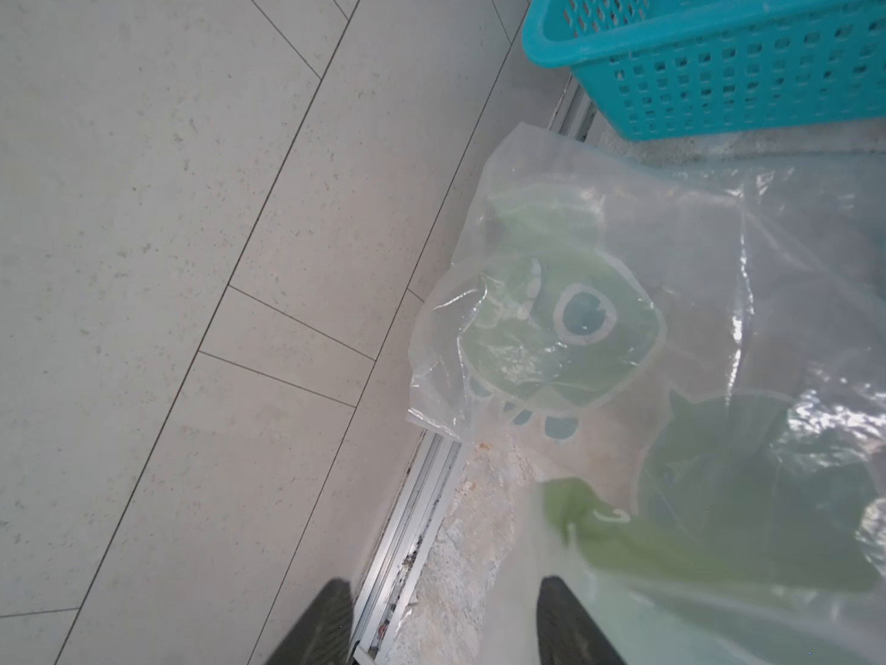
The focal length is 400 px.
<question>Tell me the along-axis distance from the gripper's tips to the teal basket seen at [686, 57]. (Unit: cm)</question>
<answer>Approx. 19 centimetres.</answer>
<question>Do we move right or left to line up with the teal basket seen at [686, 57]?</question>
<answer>The teal basket seen at [686, 57]? right.</answer>
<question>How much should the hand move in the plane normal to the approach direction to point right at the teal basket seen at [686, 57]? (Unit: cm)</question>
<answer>It's 12 centimetres right and 13 centimetres up.</answer>
